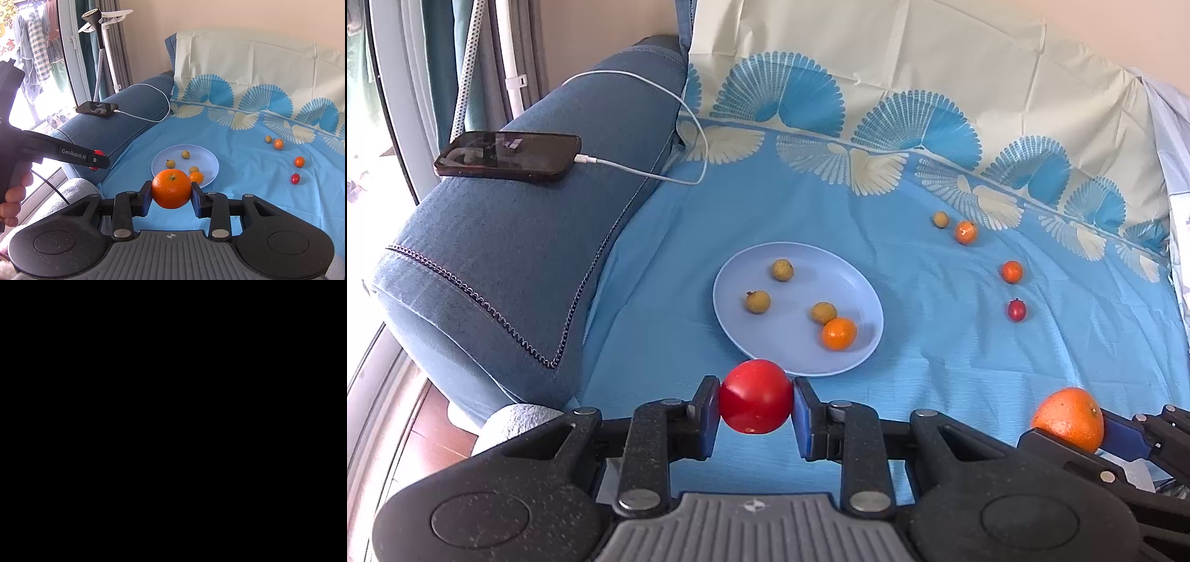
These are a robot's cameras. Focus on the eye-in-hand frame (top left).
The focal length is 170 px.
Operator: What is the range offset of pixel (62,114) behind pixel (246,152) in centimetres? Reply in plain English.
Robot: The extra depth of pixel (62,114) over pixel (246,152) is 156.9 centimeters.
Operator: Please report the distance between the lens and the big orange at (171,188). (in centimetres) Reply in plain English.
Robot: The camera's distance to the big orange at (171,188) comes out to 11.6 centimeters.
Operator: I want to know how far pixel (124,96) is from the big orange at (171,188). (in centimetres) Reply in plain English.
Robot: Straight-line distance, pixel (124,96) to the big orange at (171,188): 58.6 centimeters.
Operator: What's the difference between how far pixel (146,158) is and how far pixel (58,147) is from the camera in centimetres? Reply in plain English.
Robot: Compared with pixel (58,147), pixel (146,158) is farther from the lens by 43.1 centimeters.
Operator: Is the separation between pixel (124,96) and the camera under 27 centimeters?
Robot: No
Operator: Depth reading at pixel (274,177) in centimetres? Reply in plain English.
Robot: The camera's distance to pixel (274,177) comes out to 41.8 centimeters.
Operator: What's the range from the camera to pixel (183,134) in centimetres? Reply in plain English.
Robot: The distance from the camera to pixel (183,134) is 65.3 centimeters.
